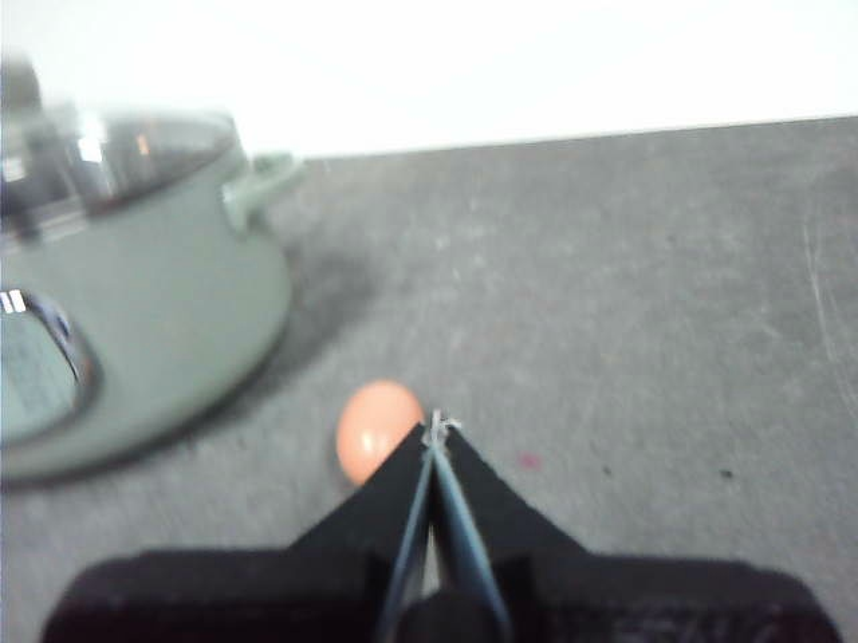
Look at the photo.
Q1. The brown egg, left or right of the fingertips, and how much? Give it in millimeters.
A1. left: 27 mm

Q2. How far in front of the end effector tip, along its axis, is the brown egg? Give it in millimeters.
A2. about 141 mm

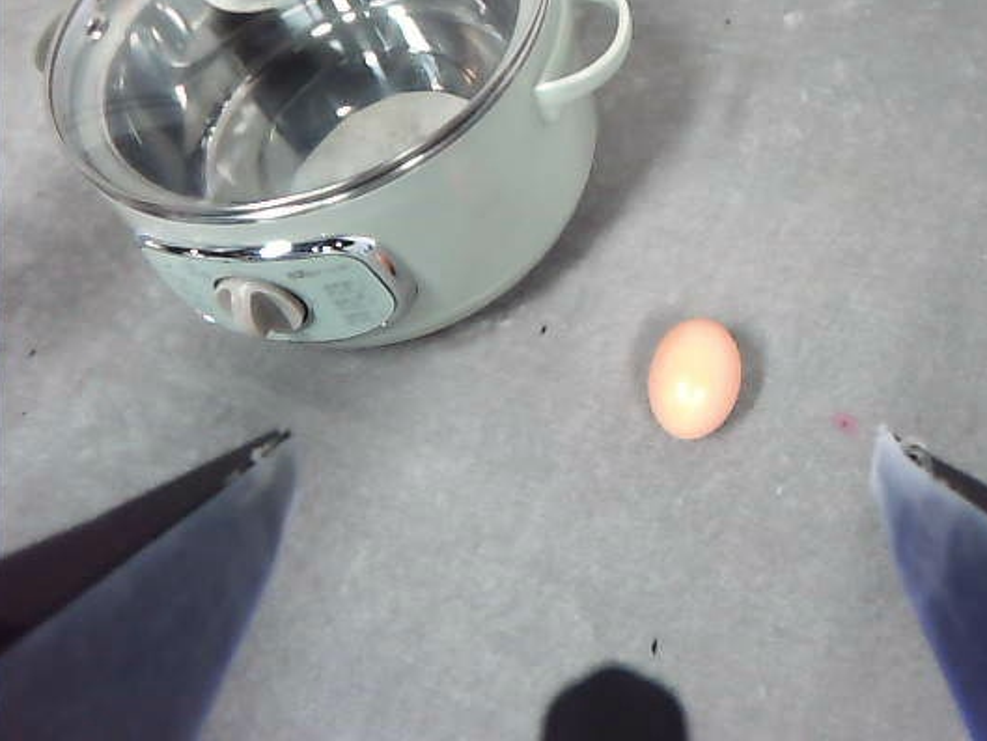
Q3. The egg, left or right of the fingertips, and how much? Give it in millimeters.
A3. right: 42 mm

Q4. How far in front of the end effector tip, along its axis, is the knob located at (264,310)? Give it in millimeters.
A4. about 225 mm

